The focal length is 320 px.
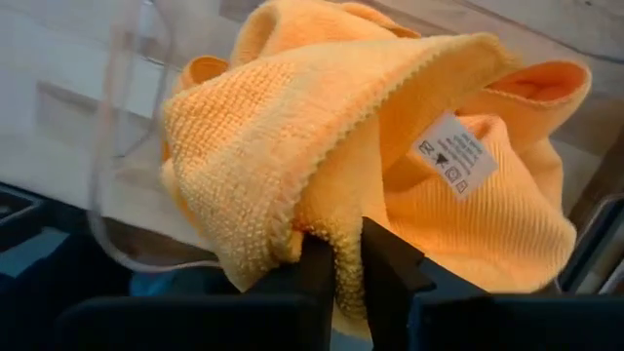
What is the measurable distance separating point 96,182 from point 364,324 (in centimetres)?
26.4

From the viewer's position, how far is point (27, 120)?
0.819 feet

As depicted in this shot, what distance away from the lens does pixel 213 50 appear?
0.751 ft

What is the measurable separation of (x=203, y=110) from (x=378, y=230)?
0.209 ft

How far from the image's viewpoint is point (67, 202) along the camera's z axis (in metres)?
0.27

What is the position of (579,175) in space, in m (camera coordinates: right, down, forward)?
(0.200, 0.000, 0.241)

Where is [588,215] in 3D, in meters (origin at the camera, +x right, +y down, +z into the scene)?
(0.209, 0.031, 0.243)

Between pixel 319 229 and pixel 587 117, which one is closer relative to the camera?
pixel 319 229

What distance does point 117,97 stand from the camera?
0.24 meters

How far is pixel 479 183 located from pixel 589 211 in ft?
0.57

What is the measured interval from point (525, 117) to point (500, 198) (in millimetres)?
49

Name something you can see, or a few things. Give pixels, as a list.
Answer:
- orange towel (370, 167)

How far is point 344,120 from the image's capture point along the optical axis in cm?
8.2

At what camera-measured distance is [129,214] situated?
10.57 inches

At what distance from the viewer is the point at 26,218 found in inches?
9.53

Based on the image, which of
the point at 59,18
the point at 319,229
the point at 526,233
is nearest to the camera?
the point at 319,229

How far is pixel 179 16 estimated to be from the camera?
22.4cm

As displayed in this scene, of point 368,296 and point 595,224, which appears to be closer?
point 368,296
